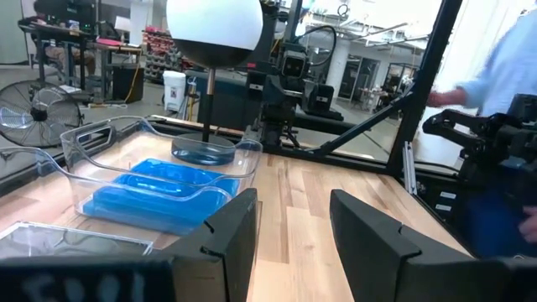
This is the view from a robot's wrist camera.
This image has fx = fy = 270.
1. how far is the blue case seen at [144, 210] off the gripper centerline, left or right (centimeters)?
It comes to 17.4 cm left.
2. Does the hand have to go higher or lower in its camera image to point at the blue case seen at [144, 210]?
Down, in the image.
3. What's the distance from my viewpoint to the blue case seen at [144, 210] (centimeters)?
About 35.0 cm.
